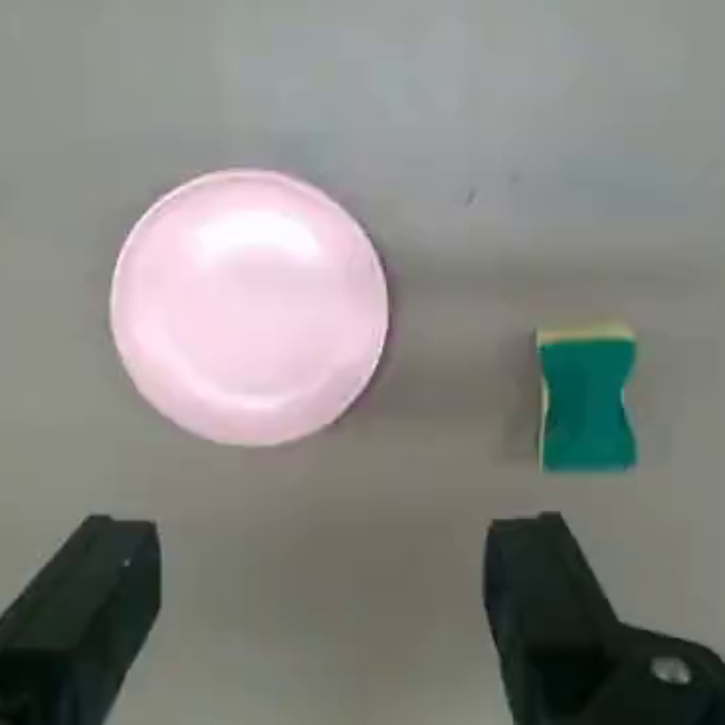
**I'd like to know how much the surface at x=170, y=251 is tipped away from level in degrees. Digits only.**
20

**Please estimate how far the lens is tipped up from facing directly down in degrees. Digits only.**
16

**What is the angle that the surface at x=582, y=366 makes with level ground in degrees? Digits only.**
5

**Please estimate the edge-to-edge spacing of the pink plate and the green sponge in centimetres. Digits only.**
10.8

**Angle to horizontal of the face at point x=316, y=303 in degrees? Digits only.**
5

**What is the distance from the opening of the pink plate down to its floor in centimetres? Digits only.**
1.5

